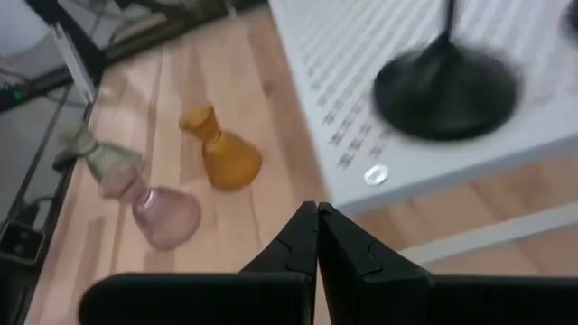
[request] Quick one: depth of the point at (562,109) in centimeters? A rough figure will do. Leave out the unit.
[reply] 13
[request] How far away from the viewer does the point at (360,205) sit in centimeters? A rough figure will do. Leave out the unit.
[reply] 13
[request] Can you tell how far the point at (165,102) is from the camera in centimeters? A rough figure will do. Leave out the unit.
[reply] 49
[request] So how far away from us is the point at (386,143) in this picture in centimeters? A rough figure will do. Leave out the unit.
[reply] 15
[request] Who's farther from the camera here, the point at (114,22) or the point at (410,46)?
[reply] point at (114,22)
